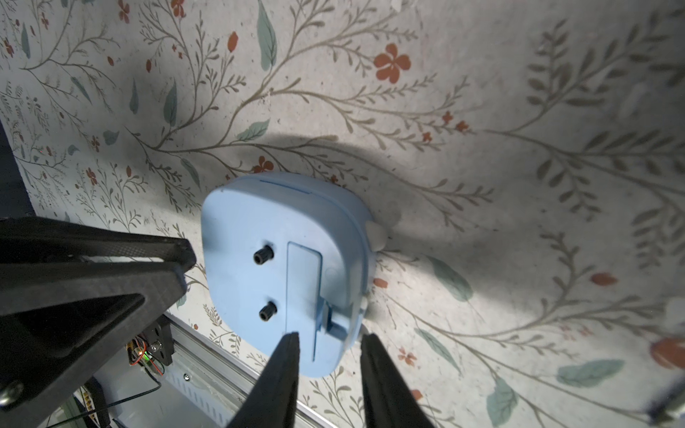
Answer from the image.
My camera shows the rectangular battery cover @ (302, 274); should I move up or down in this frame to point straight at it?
up
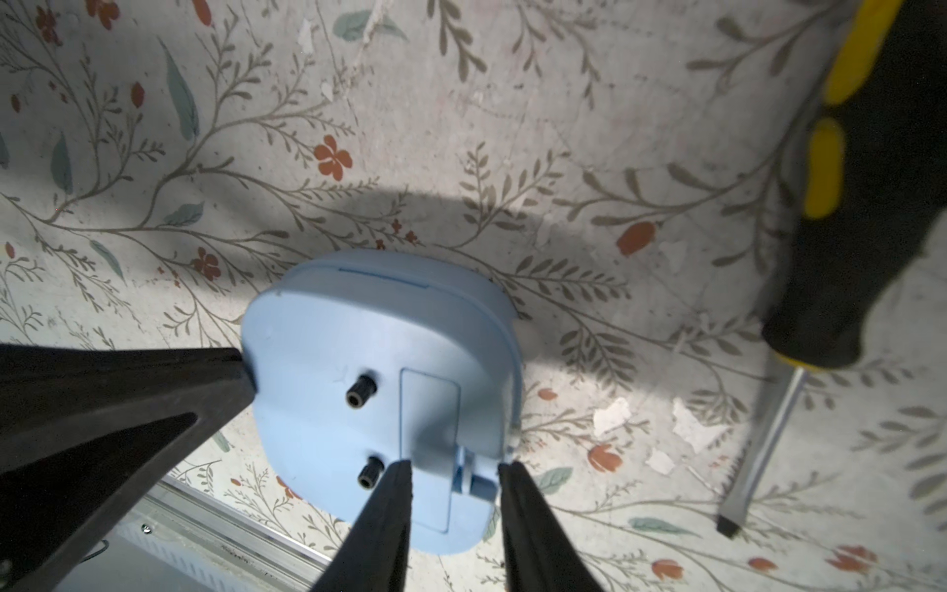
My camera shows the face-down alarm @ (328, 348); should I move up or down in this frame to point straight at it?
up
